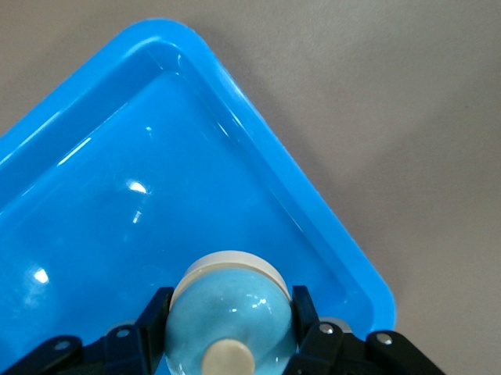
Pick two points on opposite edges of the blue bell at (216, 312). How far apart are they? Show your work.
Physical size ~ 5.2 cm
Edges: (169, 312), (292, 312)
Size in pixels = 292 - 169 = 123 px
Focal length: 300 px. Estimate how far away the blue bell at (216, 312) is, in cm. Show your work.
Distance from the camera = focal length * physical size / size in pixels = 300 * 5.2 / 123 = 12.7 cm
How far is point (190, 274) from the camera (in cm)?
14.2
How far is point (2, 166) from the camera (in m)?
0.193
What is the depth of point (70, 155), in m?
0.221
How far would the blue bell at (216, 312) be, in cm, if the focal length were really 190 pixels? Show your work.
Distance from the camera = focal length * physical size / size in pixels = 190 * 5.2 / 123 = 8.0 cm
